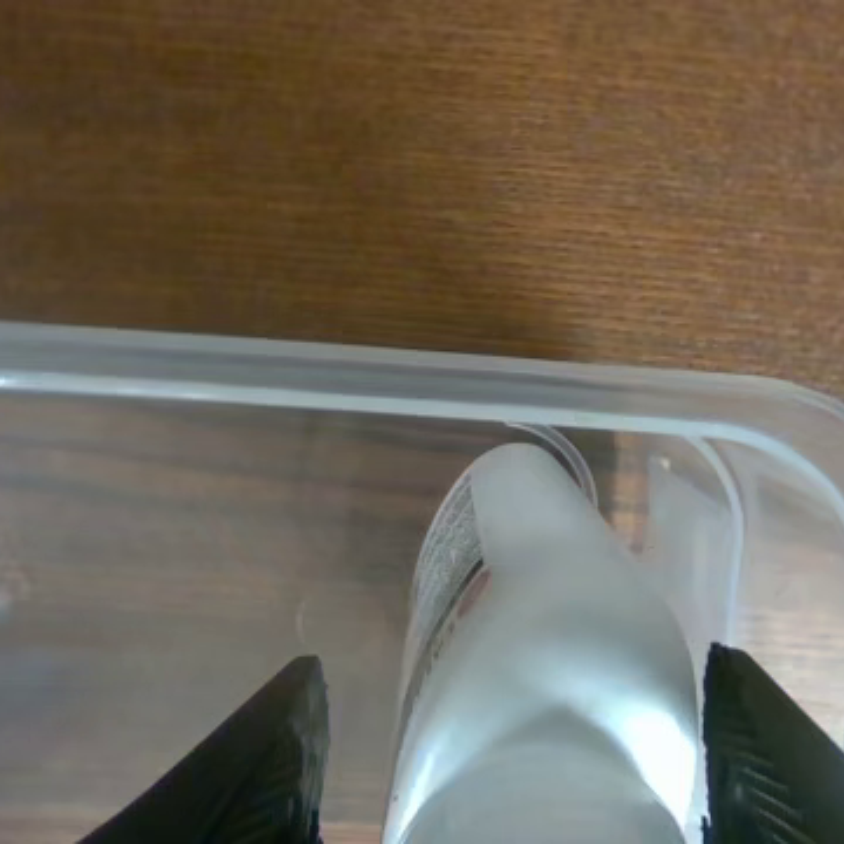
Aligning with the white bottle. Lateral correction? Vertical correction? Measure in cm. 0.7 centimeters to the right and 1.4 centimeters up, then it's aligned.
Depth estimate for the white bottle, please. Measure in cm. Maybe 7.7 centimeters.
